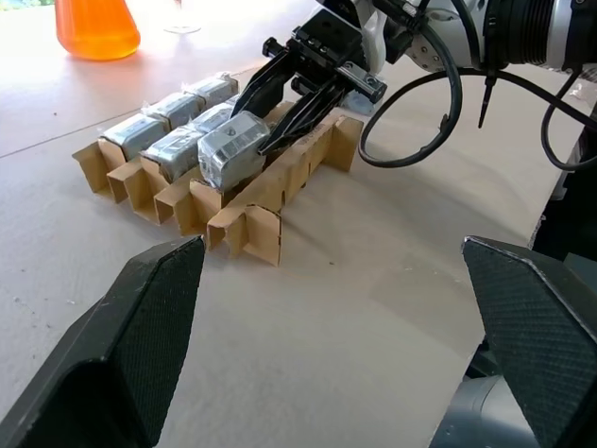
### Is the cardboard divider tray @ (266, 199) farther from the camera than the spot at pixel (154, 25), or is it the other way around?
My answer is the spot at pixel (154, 25).

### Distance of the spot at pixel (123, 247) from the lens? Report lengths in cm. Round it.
25 cm.

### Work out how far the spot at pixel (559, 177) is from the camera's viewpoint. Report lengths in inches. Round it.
It's about 15 in away.

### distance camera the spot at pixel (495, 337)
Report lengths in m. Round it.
Roughly 0.09 m from the viewpoint.

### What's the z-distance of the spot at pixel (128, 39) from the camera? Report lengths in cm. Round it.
The depth is 47 cm.

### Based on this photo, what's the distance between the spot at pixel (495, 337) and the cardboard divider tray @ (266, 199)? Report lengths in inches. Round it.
About 8 in apart.

